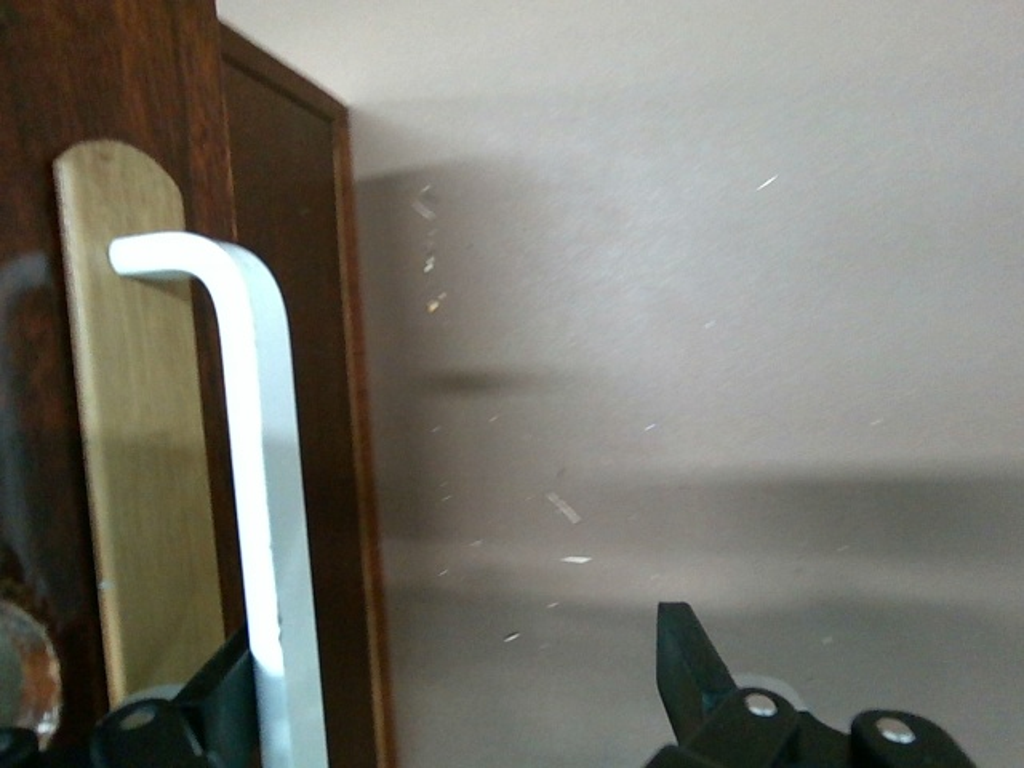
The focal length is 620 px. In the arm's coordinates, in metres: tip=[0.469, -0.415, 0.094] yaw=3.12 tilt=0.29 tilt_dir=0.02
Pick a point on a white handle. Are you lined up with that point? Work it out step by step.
White handle: at (240, 284)
Going straight down, the gripper lands at: (562, 514)
Error right in the picture ≈ -0.027 m
Error up in the picture ≈ 0.087 m
Picture right, in the arm's axes = (cos(yaw), sin(yaw)) = (cos(3.12), sin(3.12)) = (-1.000, 0.022)
Picture up, in the arm's axes = (-sin(yaw), cos(yaw)) = (-0.022, -1.000)
Move = error right · picture right + error up · picture up = -0.027 · (-1.000, 0.022) + 0.087 · (-0.022, -1.000) = (0.025, -0.088) m
Goal = tip + move = (0.469, -0.415) + (0.025, -0.088) = (0.494, -0.503) m
Length of the move = √(0.025² + (-0.088)²) = 0.091 m
Lined up (within 0.02 m)? 0.091 ≥ 0.02, so no
